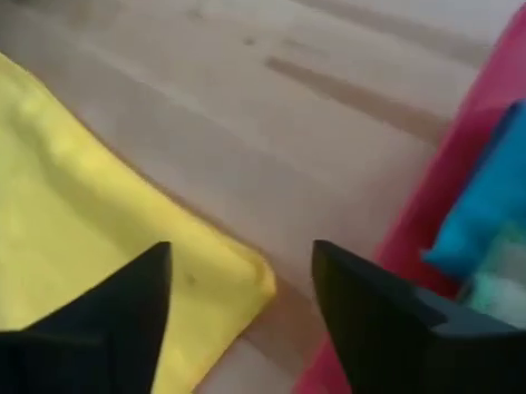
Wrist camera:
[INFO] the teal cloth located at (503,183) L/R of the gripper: Right
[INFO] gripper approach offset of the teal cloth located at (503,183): 42 mm
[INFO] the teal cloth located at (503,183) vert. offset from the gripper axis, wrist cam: Up: 9 mm
